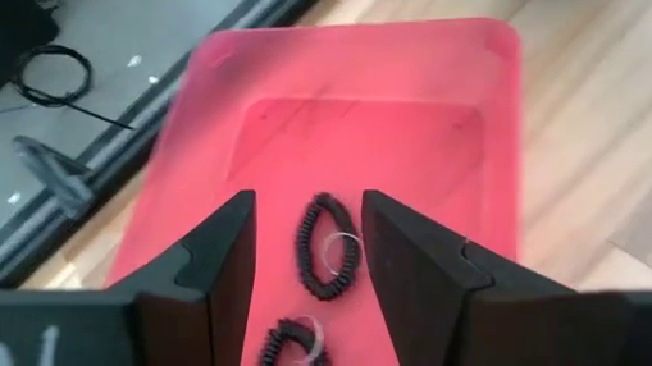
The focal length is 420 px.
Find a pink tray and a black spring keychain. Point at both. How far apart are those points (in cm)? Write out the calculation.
Pink tray: pixel (340, 110), depth ≈ 29.4 cm
Black spring keychain: pixel (328, 289), depth ≈ 23.7 cm
Gap in the image plane ≈ 10.7 cm
Depth gap = 29.4 - 23.7 = 5.7 cm
Total distance = √(gap in the image plane² + depth gap²) = √(10.7² + 5.7²) = 12.1 cm
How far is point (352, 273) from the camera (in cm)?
23.7
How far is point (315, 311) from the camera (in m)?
0.239
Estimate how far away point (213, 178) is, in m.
0.300
